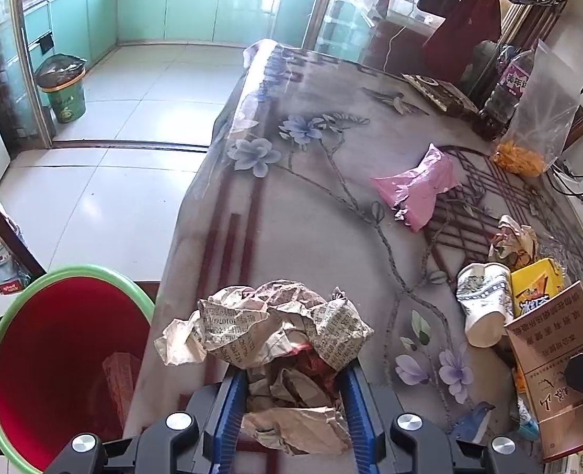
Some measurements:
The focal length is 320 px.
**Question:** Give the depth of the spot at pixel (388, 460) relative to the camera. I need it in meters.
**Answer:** About 0.060 m

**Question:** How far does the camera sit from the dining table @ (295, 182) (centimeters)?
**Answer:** About 34.1 cm

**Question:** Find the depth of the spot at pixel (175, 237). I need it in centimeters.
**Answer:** About 29.3 cm

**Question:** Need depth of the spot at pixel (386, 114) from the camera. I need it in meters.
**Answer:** About 0.490 m

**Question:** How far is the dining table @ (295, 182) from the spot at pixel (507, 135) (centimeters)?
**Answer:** About 43.1 cm

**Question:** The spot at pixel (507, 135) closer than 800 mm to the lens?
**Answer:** Yes

